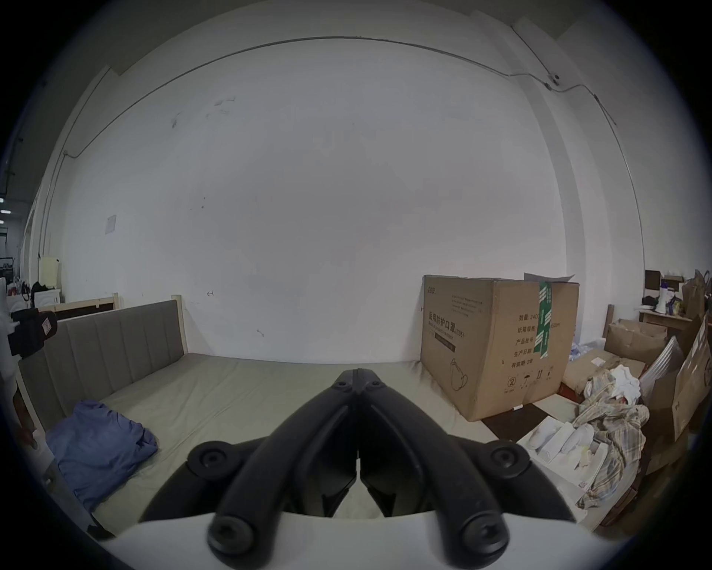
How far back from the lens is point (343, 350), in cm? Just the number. 113.8
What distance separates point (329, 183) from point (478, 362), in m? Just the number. 1.109
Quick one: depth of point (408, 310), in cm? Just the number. 115.2
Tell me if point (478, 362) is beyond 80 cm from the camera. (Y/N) N
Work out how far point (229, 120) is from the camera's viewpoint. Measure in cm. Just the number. 102.5
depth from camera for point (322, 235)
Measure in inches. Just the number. 43.5
